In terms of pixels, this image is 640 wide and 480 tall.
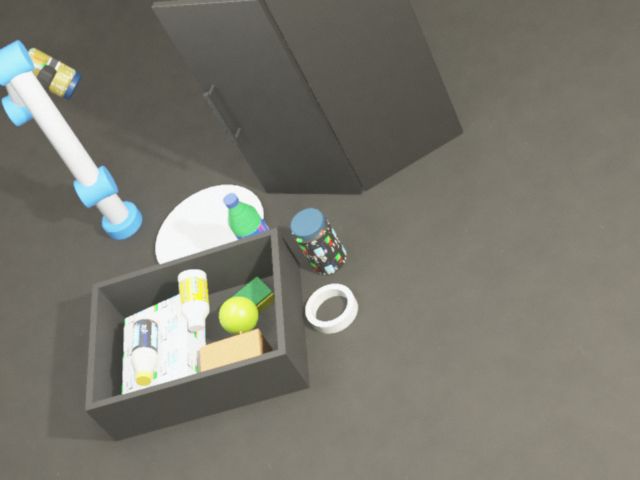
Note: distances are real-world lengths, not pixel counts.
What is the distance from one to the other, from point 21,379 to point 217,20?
0.882 metres

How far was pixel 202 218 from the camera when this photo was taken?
267.5 centimetres

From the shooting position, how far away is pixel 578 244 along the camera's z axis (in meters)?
2.284

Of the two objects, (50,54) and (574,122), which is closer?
(574,122)

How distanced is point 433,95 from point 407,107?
2.26 inches

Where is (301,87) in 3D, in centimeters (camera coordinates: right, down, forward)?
(-3.4, -28.3, 232.0)

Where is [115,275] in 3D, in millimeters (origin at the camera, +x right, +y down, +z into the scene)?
(-437, 76, 2672)

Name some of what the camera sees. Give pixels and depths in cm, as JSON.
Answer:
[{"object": "jar", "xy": [318, 241], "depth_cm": 237.5}]

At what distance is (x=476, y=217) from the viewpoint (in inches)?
94.86

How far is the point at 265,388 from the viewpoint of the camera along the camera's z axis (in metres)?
2.298

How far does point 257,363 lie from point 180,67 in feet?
3.414

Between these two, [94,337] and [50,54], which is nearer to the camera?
[94,337]

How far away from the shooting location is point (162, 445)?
2350 millimetres

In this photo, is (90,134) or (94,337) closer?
(94,337)

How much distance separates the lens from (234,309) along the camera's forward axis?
7.741 ft

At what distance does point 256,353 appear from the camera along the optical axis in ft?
7.566

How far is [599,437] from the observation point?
2037 mm

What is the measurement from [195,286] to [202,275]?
3.2cm
